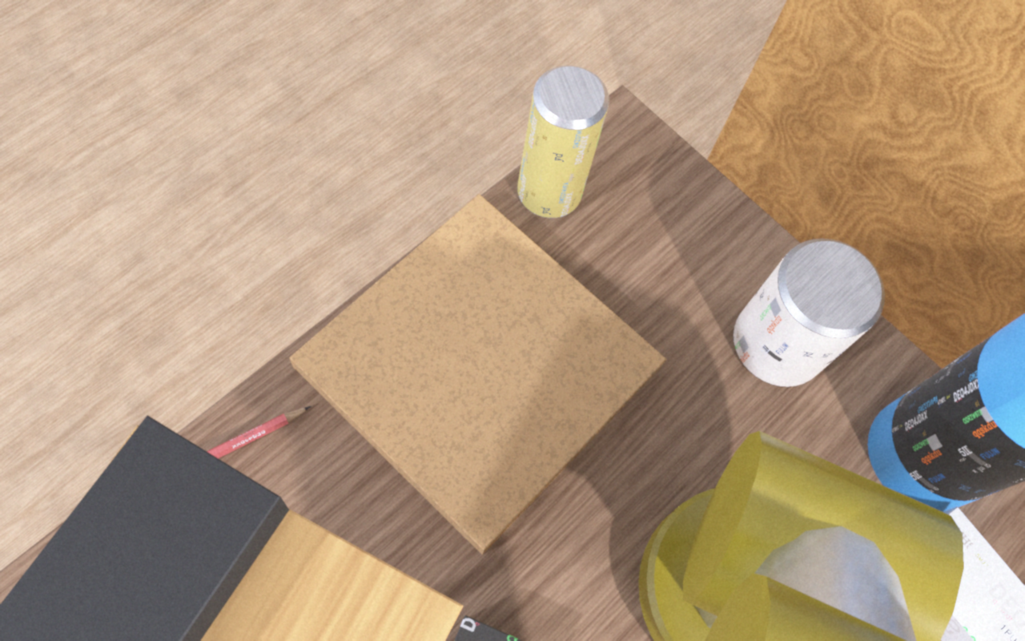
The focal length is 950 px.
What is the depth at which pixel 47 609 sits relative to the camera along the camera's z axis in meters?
0.377

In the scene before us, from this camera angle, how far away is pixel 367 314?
27.54 inches

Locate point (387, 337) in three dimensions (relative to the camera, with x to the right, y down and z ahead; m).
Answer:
(-0.092, 0.013, 0.694)

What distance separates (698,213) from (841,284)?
169mm

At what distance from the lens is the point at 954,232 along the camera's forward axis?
1.083 meters

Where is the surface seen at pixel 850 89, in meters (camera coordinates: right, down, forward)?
(0.378, -0.259, 1.063)

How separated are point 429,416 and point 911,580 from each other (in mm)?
333

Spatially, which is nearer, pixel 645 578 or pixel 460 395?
pixel 645 578

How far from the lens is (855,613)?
411mm

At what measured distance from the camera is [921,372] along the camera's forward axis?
2.432 feet

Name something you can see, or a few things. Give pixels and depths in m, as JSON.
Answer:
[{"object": "can", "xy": [561, 139], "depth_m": 0.659}]

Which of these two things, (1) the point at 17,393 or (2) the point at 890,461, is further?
(1) the point at 17,393

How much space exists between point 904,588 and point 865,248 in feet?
2.695

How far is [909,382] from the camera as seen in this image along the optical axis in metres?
0.737

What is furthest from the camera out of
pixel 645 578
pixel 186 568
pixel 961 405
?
pixel 645 578

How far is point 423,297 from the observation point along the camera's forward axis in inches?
27.89

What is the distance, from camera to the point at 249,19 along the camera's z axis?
5.722 ft

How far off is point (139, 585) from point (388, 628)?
105 millimetres
